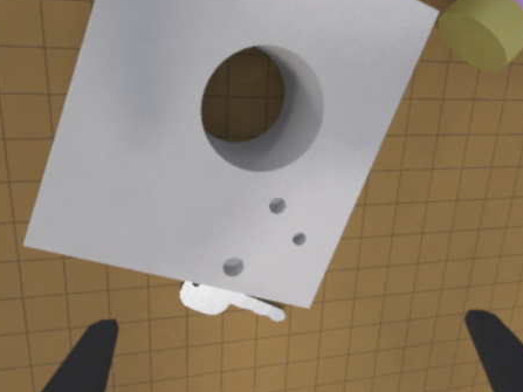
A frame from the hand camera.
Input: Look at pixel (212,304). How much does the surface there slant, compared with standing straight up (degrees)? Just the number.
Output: 90
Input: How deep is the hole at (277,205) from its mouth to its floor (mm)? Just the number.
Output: 4
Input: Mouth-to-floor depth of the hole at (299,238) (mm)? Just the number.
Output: 4
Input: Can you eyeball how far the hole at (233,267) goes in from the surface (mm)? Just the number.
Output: 4
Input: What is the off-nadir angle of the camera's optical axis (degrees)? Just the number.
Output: 24
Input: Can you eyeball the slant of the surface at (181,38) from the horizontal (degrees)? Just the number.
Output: 0
